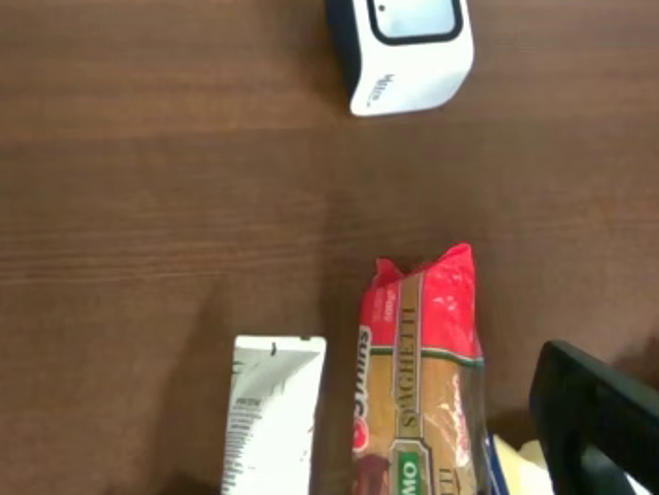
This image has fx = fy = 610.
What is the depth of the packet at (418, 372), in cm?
35.7
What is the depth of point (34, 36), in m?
0.468
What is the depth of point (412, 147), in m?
0.481
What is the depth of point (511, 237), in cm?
46.3
